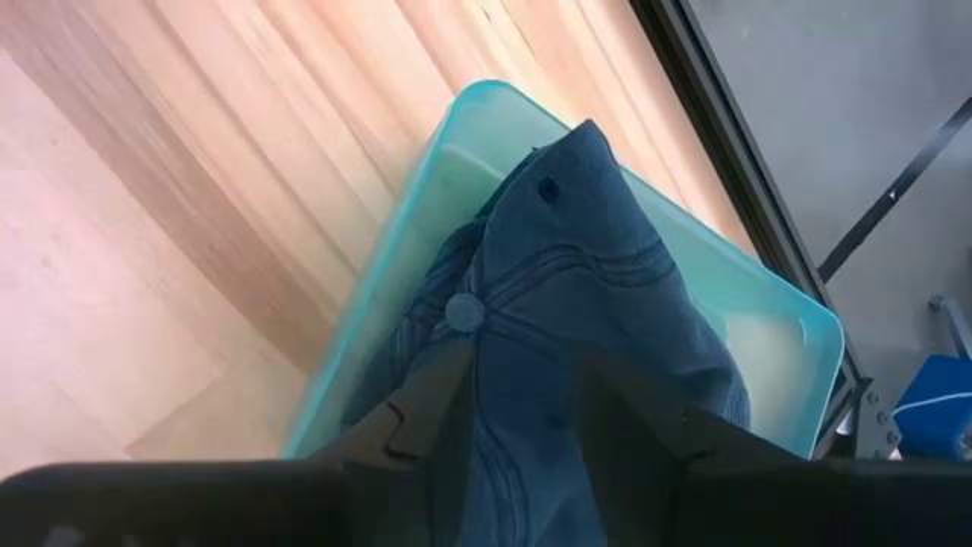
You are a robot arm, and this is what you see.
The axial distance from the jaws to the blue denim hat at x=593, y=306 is 7.9 cm.
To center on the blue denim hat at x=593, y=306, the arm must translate right.
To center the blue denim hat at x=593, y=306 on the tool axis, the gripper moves 3.2 cm right and 2.2 cm down.
